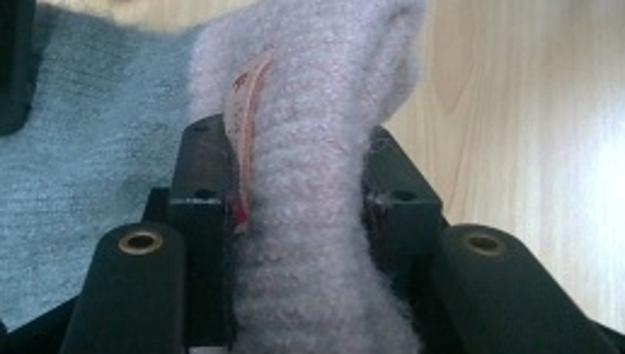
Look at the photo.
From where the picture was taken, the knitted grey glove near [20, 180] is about 0.114 m away.
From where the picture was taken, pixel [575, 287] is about 0.282 m away.
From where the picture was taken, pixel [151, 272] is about 0.063 m away.
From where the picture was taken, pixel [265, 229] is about 0.083 m away.
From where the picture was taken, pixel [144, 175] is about 0.117 m away.
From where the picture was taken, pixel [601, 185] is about 0.291 m away.
